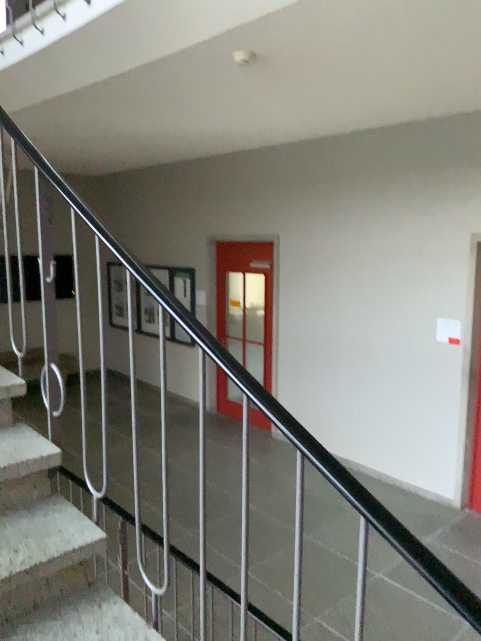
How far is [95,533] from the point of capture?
156cm

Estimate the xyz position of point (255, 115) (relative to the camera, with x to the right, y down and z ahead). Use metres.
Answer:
(0.13, -1.63, 4.39)

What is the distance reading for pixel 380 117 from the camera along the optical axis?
4609mm

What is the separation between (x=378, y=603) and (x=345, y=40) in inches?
135

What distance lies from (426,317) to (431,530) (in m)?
1.88

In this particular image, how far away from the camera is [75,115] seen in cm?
430

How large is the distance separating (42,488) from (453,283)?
152 inches

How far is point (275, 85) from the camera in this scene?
3.51 meters

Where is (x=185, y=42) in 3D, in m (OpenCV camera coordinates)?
(-0.28, -1.42, 2.80)

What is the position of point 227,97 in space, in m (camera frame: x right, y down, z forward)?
(-0.08, -1.53, 3.80)

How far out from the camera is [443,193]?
4652 mm

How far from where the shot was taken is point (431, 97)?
12.7ft

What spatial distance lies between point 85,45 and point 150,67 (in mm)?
401

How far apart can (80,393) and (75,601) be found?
1.94 ft

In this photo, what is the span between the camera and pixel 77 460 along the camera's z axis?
176cm

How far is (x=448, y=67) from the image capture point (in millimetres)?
3164

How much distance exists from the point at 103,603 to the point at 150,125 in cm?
406

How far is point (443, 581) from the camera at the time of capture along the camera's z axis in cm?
83
